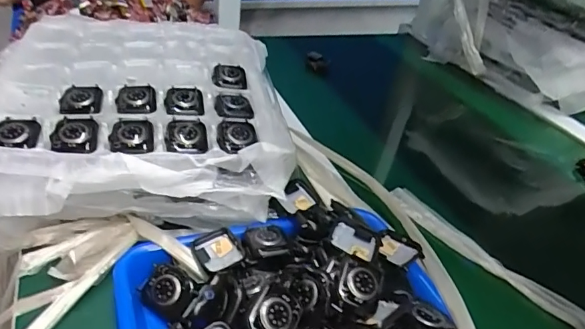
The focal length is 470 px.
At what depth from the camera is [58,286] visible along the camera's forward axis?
37.2 centimetres

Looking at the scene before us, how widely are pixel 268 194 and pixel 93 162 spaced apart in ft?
0.503

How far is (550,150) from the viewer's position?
0.810 m

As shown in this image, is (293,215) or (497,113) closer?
(293,215)

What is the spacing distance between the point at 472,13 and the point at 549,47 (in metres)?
0.153

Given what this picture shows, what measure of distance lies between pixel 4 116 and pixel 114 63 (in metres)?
0.144

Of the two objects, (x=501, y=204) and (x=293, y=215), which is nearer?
(x=293, y=215)

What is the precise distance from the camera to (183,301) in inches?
14.20

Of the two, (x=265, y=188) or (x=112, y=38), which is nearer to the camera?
(x=265, y=188)

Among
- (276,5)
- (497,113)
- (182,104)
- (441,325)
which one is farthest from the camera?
(276,5)

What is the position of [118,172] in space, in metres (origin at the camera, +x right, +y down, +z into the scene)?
(-0.147, 0.007, 0.386)

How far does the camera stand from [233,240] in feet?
1.301

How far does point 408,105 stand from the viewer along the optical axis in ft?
3.391

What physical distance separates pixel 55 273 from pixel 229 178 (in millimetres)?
169

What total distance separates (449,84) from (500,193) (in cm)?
22.7

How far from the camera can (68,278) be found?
381 millimetres

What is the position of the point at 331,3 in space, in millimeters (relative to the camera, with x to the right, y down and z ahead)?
(123, -522, 1556)

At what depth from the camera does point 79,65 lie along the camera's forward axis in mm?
513

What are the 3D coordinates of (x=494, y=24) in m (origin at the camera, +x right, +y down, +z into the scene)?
(0.335, -0.233, 0.813)

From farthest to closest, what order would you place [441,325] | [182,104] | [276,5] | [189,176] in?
1. [276,5]
2. [182,104]
3. [189,176]
4. [441,325]

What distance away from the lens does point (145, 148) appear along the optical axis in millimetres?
416

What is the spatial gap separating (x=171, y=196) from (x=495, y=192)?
704 mm

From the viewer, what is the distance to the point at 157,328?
0.355 metres
